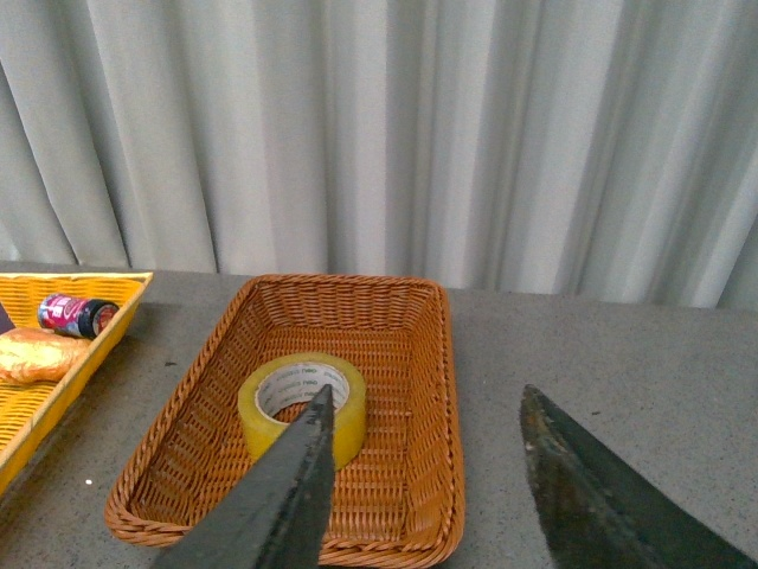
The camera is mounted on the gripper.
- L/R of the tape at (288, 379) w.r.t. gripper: left
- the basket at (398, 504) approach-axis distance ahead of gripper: 164 millimeters
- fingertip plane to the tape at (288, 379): 267 millimeters
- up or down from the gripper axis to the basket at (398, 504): down
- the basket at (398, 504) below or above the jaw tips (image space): below
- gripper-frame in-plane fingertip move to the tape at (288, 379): 95 millimeters to the left / 226 millimeters down
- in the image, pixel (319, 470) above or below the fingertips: below
